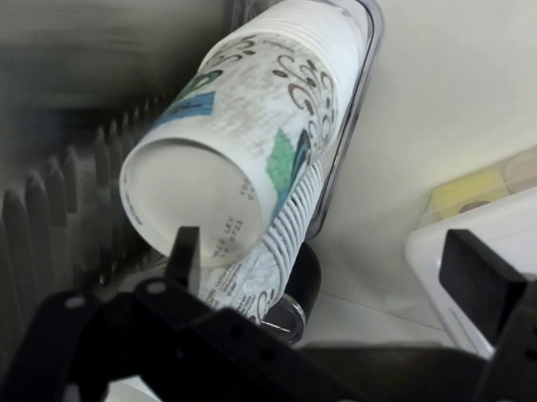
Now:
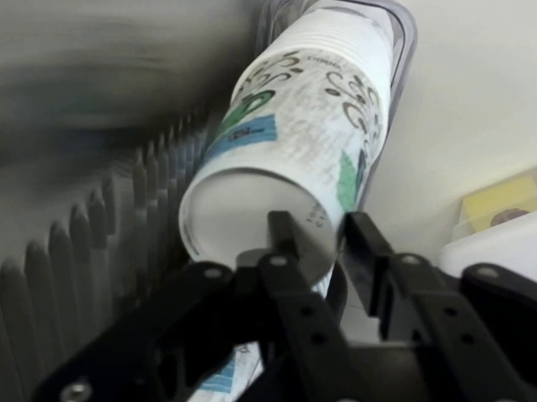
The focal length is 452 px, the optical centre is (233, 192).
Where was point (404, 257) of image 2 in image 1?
on the gripper
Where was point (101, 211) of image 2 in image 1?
[60, 183]
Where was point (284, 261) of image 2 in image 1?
on the gripper
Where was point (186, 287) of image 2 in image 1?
on the gripper
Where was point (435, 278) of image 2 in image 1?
on the gripper
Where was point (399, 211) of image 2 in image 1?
[373, 202]
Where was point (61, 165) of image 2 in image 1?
[15, 135]
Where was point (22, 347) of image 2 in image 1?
out of view
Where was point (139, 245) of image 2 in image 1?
[102, 221]
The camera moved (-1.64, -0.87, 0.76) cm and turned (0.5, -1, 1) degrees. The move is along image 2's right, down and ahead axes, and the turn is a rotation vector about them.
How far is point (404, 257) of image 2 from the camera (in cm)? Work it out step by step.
Match in image 1: it moves with the camera, so can't triangulate
Depth by eye ~ 12.9 cm
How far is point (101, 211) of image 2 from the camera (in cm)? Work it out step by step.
Match in image 1: (60, 183)
Lens distortion: small
Without the rotation = (60, 183) rotated by (-0.5, 1, -1) degrees = (69, 190)
Parallax in x = 69 - 101 = -32 px
Pixels from centre = 69 - 233 = -164 px
Depth = (focal length * move right - pixels from centre * move ahead) / parallax = (452 * (-1.64) - (-164) * 0.76) / (-32) = (-741.28 - (-124.64)) / (-32) = -616.64 / (-32) = 19.3 cm
